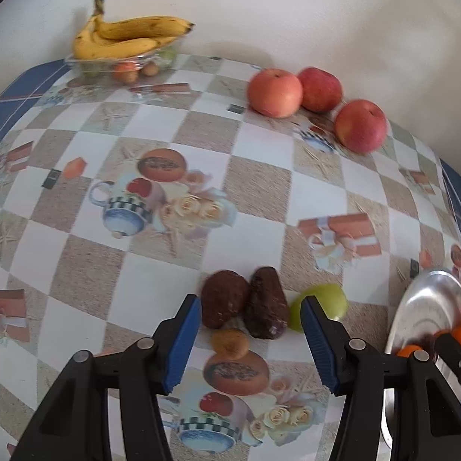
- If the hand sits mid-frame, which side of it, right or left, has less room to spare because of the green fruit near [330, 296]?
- Right
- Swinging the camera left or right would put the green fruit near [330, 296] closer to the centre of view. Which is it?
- Right
